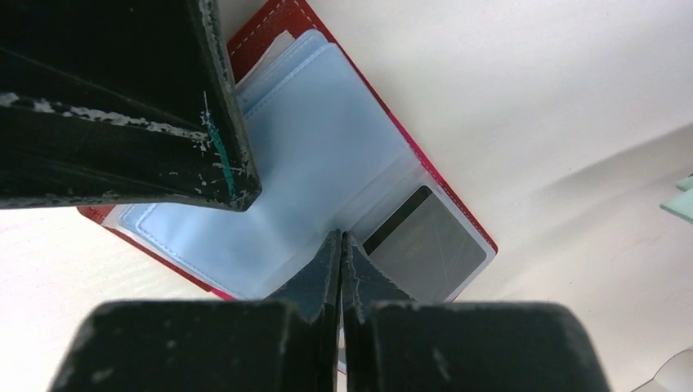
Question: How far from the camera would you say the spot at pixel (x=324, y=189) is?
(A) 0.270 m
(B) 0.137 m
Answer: B

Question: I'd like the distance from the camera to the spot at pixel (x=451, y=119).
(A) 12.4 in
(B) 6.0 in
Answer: B

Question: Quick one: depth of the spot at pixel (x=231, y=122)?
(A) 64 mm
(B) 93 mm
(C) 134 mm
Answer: B

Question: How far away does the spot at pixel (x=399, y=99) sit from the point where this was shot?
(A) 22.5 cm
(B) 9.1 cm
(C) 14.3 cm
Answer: C

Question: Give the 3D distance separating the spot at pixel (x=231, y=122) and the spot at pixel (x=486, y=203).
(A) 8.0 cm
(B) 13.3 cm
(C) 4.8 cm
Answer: B

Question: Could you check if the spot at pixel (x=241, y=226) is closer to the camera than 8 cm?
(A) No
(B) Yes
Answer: A

